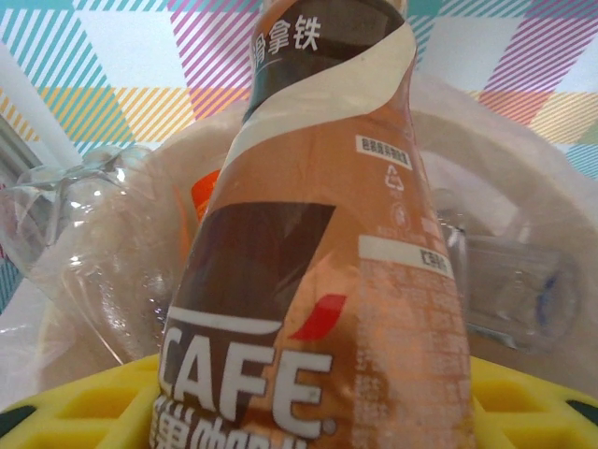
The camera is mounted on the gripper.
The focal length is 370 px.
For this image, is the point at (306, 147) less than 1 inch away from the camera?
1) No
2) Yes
1
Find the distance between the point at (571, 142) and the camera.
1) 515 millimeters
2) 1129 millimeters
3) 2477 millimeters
1
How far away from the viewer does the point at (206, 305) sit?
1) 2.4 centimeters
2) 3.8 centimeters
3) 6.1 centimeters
3
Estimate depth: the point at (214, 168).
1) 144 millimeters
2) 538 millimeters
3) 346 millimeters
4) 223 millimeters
4
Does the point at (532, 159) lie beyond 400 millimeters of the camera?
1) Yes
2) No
2
